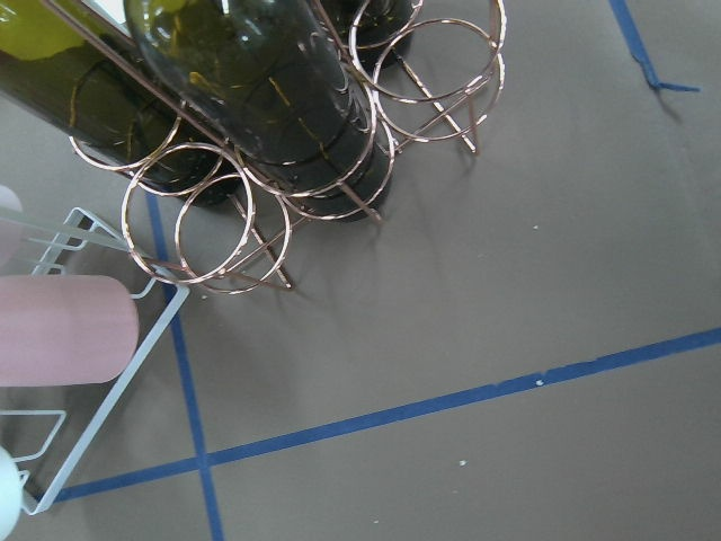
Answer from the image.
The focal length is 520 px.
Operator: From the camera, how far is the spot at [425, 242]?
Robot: about 391 mm
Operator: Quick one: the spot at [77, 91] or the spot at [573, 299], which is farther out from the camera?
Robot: the spot at [573, 299]
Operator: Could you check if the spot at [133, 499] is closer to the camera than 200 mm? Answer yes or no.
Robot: no
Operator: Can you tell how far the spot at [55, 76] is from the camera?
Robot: about 270 mm
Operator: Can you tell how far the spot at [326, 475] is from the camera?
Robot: about 386 mm
